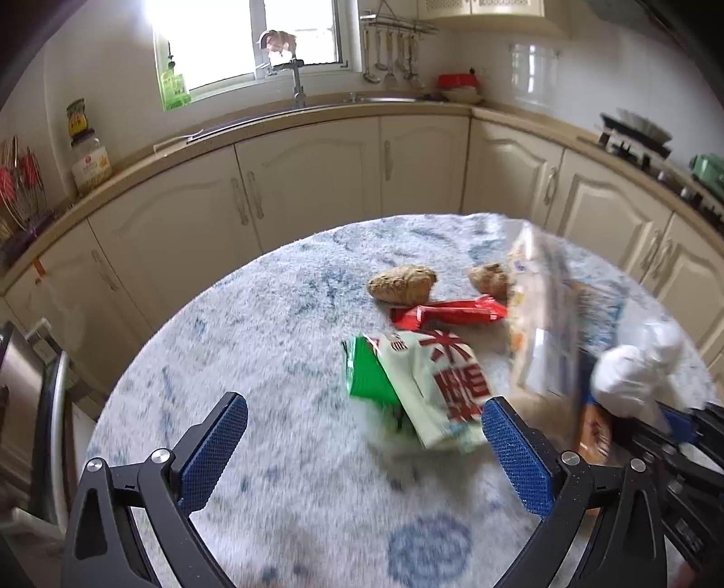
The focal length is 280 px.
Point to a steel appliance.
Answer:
[27,407]

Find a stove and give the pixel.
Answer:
(642, 144)

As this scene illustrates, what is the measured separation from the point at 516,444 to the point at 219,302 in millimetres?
235

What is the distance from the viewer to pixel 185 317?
0.701 feet

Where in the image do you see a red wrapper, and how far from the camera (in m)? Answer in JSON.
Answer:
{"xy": [449, 313], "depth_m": 0.185}

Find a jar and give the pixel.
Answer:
(90, 163)

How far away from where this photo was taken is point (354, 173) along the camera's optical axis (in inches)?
30.66

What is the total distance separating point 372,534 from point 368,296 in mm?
165

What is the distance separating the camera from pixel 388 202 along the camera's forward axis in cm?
91.9

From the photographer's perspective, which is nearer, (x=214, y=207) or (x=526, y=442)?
(x=526, y=442)

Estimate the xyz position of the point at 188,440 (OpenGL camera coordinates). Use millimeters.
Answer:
(-57, -42, -72)

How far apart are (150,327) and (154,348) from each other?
2.095ft

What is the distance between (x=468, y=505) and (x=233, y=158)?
73.7 centimetres

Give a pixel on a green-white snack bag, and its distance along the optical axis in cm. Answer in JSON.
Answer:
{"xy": [429, 388], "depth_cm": 13.0}

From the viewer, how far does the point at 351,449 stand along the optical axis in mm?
138

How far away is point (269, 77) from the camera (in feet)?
2.633

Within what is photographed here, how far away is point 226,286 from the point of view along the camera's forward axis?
0.240 m

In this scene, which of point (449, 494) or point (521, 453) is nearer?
point (521, 453)

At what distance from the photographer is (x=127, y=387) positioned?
0.162m

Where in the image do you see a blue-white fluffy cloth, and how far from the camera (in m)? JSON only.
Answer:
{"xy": [271, 344], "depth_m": 0.190}

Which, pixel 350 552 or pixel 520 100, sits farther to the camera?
pixel 520 100

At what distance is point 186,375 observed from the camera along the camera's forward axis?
17.2 cm

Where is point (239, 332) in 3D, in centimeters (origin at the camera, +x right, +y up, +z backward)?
(-9.3, -1.6, -19.9)
